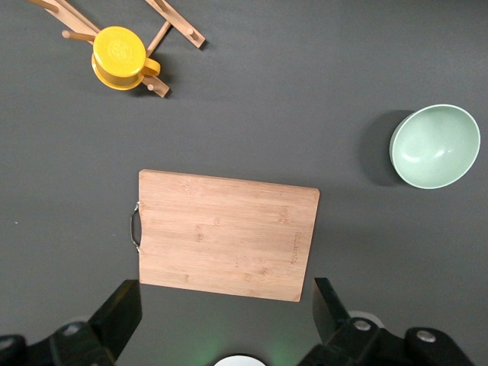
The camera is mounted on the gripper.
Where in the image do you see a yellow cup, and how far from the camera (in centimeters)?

[120, 58], 39 cm

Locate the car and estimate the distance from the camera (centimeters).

I don't see the car anywhere in the frame.

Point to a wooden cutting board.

[225, 233]

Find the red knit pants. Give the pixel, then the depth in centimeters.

This photo doesn't show any red knit pants.

